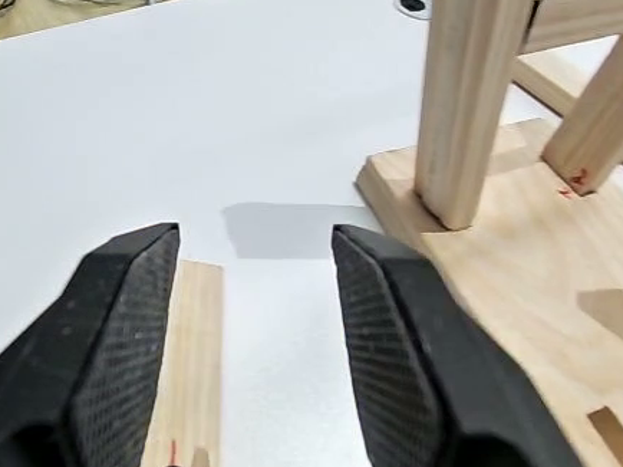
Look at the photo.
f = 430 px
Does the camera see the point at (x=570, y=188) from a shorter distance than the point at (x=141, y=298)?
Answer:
no
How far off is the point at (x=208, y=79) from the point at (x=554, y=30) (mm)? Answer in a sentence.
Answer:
It comes to 257 millimeters.
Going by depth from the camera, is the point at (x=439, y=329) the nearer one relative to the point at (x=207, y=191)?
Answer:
yes
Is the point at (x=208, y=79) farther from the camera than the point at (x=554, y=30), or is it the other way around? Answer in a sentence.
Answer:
That would be the point at (x=208, y=79).
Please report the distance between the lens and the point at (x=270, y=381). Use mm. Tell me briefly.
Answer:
220 millimeters.
